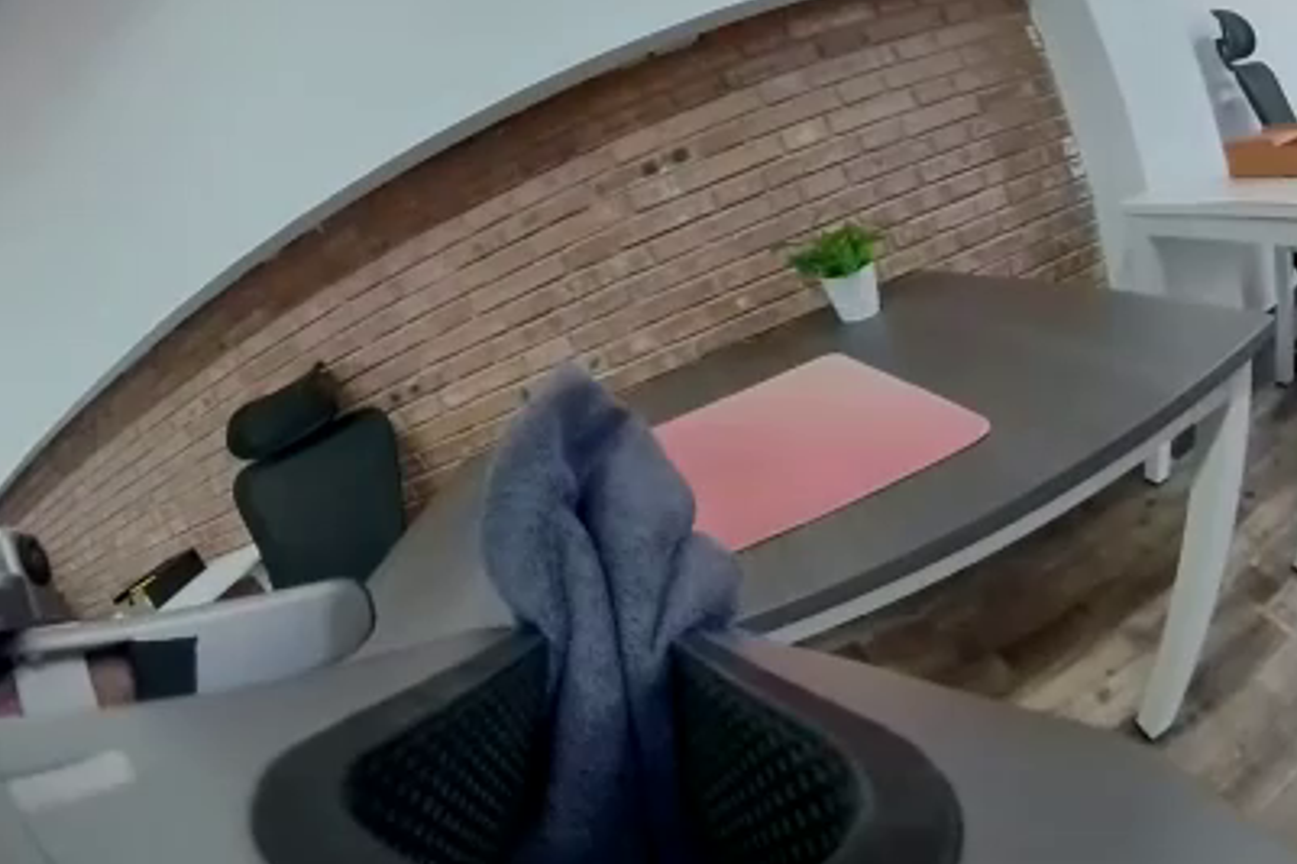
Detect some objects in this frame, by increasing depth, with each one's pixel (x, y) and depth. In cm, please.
1. pink desk mat: [810, 441]; 55.2 cm
2. potted green plant: [842, 260]; 86.6 cm
3. black office chair: [318, 493]; 107.3 cm
4. white table: [234, 567]; 116.9 cm

